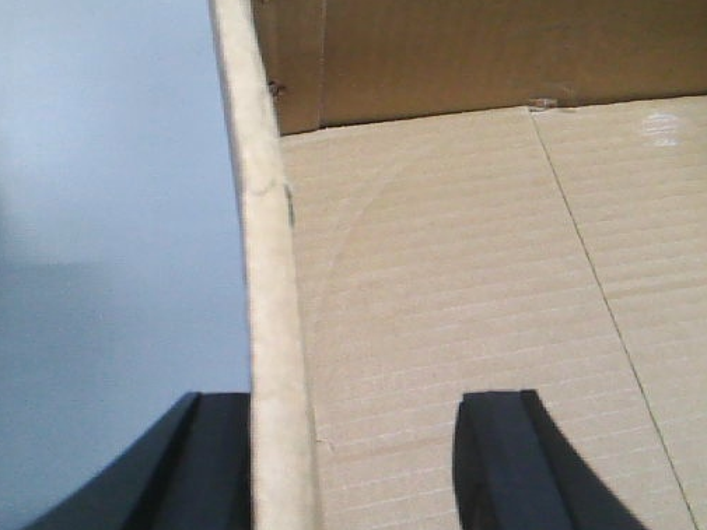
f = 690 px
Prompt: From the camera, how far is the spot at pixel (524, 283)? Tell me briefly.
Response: Seen from the camera, the spot at pixel (524, 283) lies at a depth of 0.31 m.

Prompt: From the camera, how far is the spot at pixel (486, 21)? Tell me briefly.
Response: Seen from the camera, the spot at pixel (486, 21) lies at a depth of 0.30 m.

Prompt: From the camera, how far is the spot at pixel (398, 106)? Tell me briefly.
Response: Seen from the camera, the spot at pixel (398, 106) lies at a depth of 0.35 m.

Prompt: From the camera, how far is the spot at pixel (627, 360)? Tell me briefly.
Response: Seen from the camera, the spot at pixel (627, 360) lies at a depth of 0.30 m.

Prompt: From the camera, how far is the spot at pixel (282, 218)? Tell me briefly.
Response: Seen from the camera, the spot at pixel (282, 218) lies at a depth of 0.10 m.

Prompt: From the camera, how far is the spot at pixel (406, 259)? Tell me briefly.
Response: Seen from the camera, the spot at pixel (406, 259) lies at a depth of 0.31 m.

